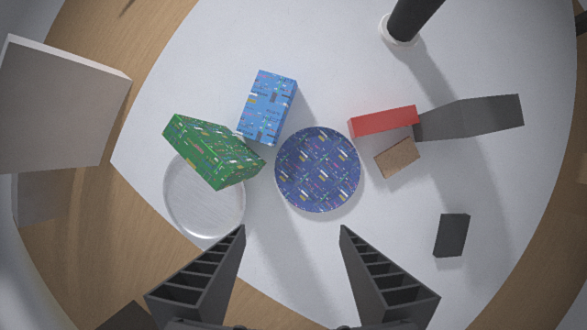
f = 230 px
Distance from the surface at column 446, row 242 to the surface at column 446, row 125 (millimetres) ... 263
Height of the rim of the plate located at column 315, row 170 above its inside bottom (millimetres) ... 9
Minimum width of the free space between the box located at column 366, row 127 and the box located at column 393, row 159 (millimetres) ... 20
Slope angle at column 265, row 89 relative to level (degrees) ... 0
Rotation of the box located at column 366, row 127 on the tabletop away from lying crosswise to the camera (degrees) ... 14
